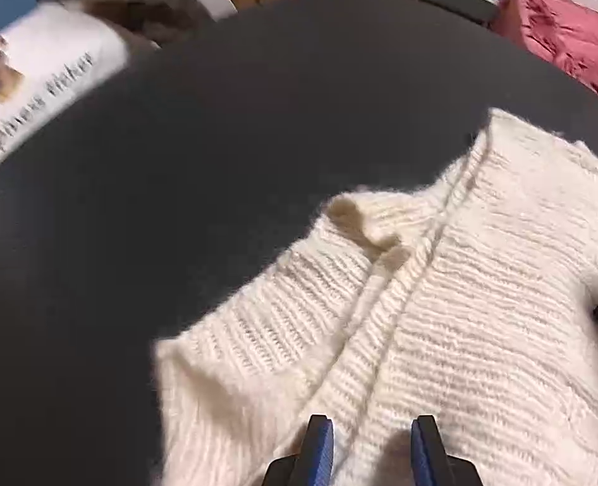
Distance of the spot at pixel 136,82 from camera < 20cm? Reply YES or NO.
NO
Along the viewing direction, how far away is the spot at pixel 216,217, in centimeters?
18.8
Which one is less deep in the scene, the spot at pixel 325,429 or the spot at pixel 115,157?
spot at pixel 325,429
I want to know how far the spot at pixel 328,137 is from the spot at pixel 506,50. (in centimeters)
37.3
